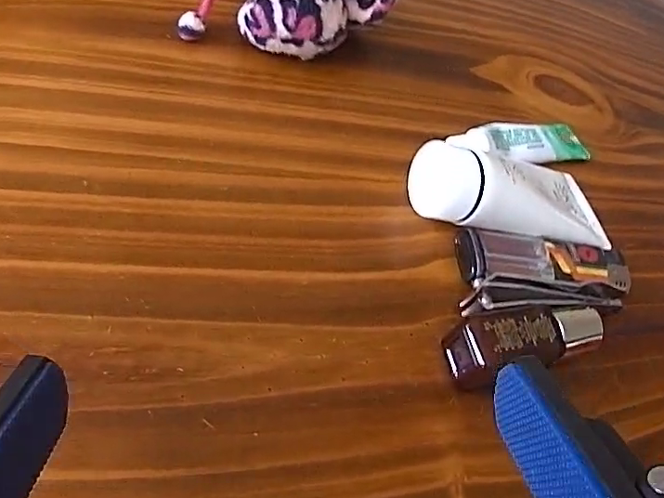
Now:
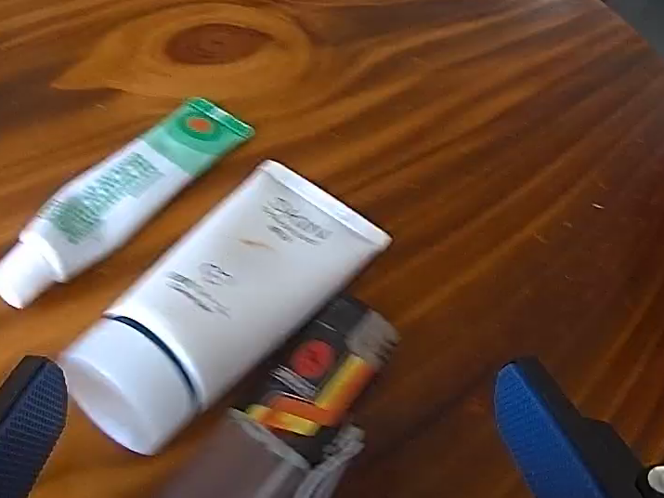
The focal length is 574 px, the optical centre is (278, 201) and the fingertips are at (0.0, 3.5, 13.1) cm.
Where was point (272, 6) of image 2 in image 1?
[594, 84]
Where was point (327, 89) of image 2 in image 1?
[620, 144]
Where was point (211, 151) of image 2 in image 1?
[569, 153]
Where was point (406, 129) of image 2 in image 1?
[658, 185]
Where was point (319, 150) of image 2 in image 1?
[612, 172]
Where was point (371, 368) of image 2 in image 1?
[610, 283]
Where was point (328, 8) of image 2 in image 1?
[626, 99]
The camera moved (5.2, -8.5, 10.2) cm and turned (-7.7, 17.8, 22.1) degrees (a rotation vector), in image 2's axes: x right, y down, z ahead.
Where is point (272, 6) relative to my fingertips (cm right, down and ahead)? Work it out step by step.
In image 1: (594, 84)
Lens distortion: too large to triangulate
Depth ≈ 25.0 cm
Right of the camera ≈ -0.3 cm
Down from the camera ≈ -8.9 cm
Offset = (right, down, depth) − fingertips = (-0.3, -8.9, 25.0) − (0.0, 3.5, 13.1) = (-0.3, -12.4, 11.9) cm
Is that point where the fingertips would close? no
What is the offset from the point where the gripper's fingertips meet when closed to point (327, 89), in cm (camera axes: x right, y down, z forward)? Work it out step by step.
In image 1: (620, 144)
Lens distortion: too large to triangulate
Depth ≈ 22.1 cm
Right of the camera = (x − centre x) × depth / focal length = (327 − 278) × 22.1 / 574 = 1.9 cm
Down from the camera = (y − centre y) × depth / focal length = (89 − 201) × 22.1 / 574 = -4.3 cm
Offset = (right, down, depth) − fingertips = (1.9, -4.3, 22.1) − (0.0, 3.5, 13.1) = (1.9, -7.8, 9.0) cm
Is that point where the fingertips would close? no
